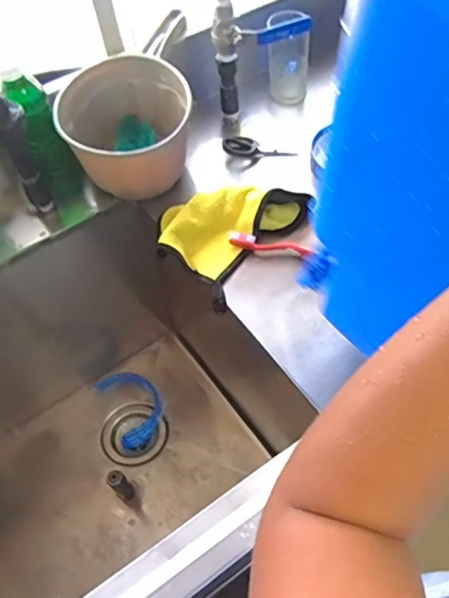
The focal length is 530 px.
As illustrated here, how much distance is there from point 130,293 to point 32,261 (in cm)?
18.0

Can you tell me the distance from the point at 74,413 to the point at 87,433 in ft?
0.15

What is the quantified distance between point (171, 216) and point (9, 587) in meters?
0.61

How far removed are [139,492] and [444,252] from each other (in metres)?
0.69

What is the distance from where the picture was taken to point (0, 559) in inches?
31.96

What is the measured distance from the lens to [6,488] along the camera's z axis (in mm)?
877

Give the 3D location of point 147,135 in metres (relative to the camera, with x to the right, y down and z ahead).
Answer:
(-0.102, -0.220, 0.768)

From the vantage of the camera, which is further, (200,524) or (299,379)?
(299,379)

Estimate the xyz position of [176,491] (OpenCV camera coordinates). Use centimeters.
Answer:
(-8.0, 32.3, 85.6)

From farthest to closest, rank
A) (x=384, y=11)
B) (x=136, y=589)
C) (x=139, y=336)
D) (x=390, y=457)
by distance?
(x=139, y=336) → (x=136, y=589) → (x=384, y=11) → (x=390, y=457)

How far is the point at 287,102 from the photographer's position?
2.815ft

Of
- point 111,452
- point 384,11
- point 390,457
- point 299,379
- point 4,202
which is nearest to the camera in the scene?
point 390,457

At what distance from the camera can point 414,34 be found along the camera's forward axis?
283 mm

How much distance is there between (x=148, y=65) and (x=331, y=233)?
43.2cm

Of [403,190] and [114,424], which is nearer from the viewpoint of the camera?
[403,190]

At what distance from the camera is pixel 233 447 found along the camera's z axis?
2.917 ft

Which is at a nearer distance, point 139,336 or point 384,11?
point 384,11

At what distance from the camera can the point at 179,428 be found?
92.0cm

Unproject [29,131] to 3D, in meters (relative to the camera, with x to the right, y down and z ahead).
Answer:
(-0.236, -0.200, 0.700)

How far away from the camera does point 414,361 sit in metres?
0.22

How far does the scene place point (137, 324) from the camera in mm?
1052

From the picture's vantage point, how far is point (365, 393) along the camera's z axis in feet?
0.76

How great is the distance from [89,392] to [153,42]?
568 millimetres
